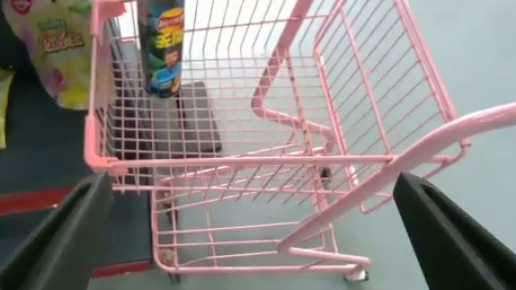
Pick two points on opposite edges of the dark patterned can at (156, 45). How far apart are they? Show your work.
Real size ~ 6.1 cm
Opposite edges: (140, 45), (181, 45)
Apparent size = 181 - 140 = 41 px
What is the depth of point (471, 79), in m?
1.490
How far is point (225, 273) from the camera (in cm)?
112.2
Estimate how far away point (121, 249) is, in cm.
101.6
